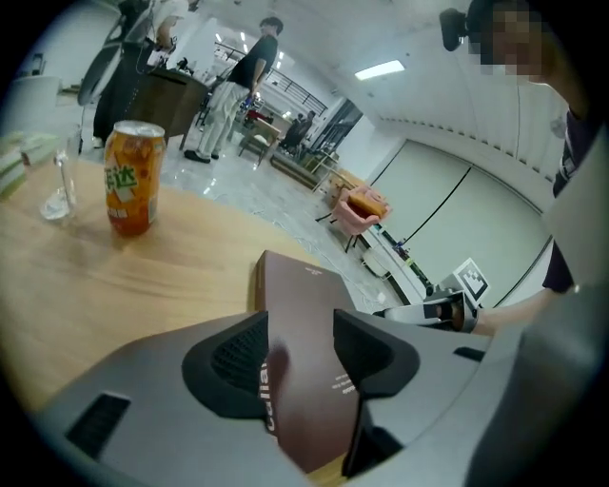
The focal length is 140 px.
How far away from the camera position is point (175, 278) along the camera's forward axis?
116 millimetres

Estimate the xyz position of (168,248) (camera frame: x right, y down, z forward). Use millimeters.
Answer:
(-156, 10, 131)

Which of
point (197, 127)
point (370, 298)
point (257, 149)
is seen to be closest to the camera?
point (370, 298)

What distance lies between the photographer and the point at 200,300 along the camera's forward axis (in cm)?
11.9

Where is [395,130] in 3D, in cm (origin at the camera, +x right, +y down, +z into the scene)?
(255.2, -303.6, 300.2)

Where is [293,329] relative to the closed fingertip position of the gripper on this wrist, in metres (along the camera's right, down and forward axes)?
(-0.018, 0.041, 0.027)

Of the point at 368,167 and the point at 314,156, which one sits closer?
the point at 368,167

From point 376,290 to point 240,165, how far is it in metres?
2.587

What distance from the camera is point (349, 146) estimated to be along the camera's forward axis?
172.95 inches

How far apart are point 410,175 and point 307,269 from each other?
381.3 cm

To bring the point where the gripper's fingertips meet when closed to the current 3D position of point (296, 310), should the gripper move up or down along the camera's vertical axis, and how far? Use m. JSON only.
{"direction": "down", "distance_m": 0.029}

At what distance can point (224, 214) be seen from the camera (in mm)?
238

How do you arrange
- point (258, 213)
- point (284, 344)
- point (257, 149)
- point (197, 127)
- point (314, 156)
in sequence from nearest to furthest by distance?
point (284, 344) → point (258, 213) → point (197, 127) → point (257, 149) → point (314, 156)

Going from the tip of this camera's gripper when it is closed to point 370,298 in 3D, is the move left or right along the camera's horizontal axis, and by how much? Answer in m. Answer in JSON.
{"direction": "right", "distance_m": 0.731}

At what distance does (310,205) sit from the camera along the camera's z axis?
254.5cm

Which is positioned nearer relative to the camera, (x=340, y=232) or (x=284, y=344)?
(x=284, y=344)

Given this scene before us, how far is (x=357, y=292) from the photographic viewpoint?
1355mm

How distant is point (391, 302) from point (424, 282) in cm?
97.5

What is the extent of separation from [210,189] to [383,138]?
4.575 meters

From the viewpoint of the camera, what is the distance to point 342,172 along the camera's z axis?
4228 mm

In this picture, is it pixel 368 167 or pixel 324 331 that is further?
pixel 368 167

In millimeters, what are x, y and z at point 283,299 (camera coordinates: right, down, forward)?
(-23, 69, 159)

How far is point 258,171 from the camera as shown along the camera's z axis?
87.46 inches

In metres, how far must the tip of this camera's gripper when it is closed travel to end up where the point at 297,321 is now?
0.054

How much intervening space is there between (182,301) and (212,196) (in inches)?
45.42

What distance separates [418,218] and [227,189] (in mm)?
3233

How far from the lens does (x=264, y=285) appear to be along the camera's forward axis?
15.9 cm
